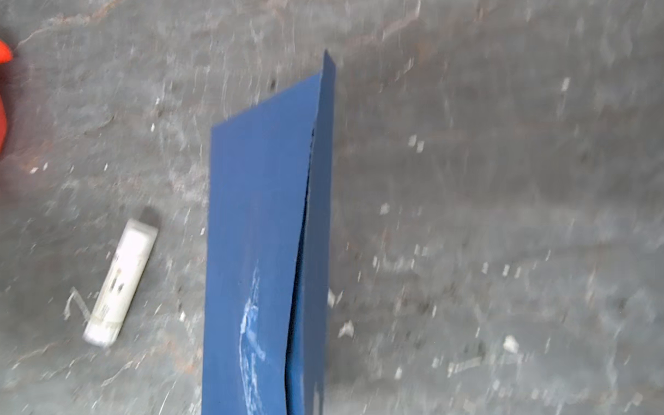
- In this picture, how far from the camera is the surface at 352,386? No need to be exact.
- Somewhere near 0.26 metres.
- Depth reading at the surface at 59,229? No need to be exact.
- It's about 0.33 metres away.
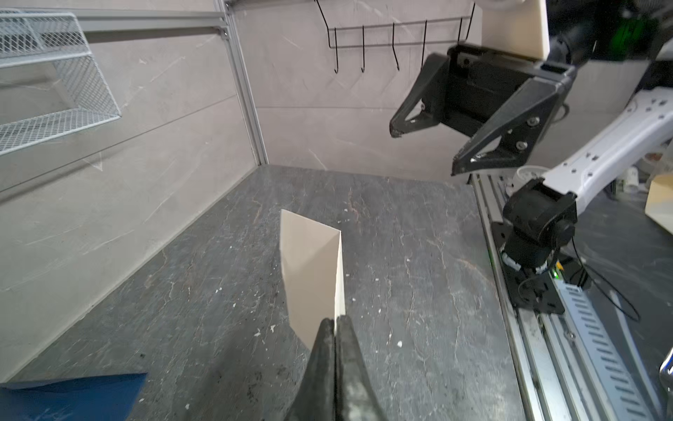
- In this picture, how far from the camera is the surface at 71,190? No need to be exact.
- Somewhere near 0.42 metres.
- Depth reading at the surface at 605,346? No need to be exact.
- It's about 0.33 metres away.
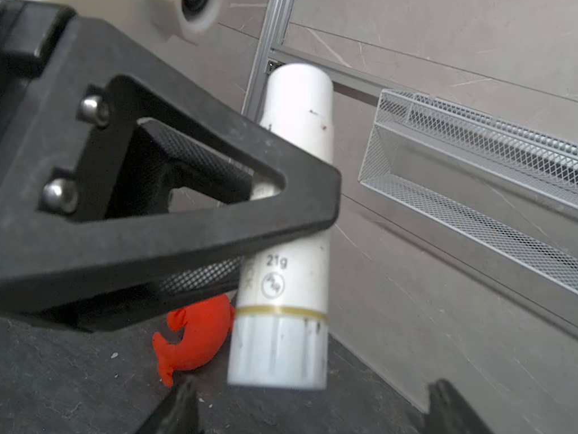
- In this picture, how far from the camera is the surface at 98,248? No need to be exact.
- Somewhere near 0.08 metres.
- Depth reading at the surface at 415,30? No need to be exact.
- It's about 0.59 metres away.
